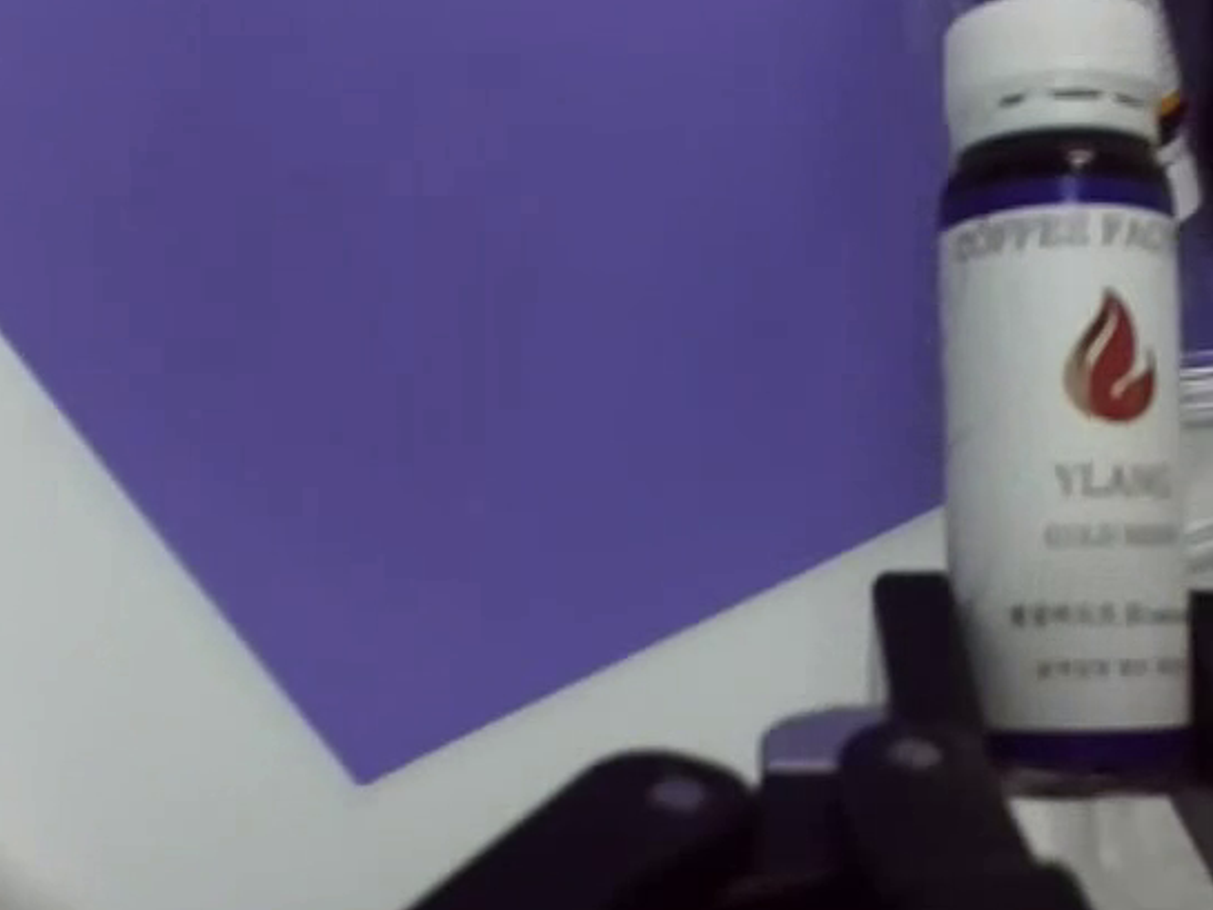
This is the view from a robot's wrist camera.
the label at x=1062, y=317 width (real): 24 mm
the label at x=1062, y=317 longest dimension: 56 mm
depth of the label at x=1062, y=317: 166 mm
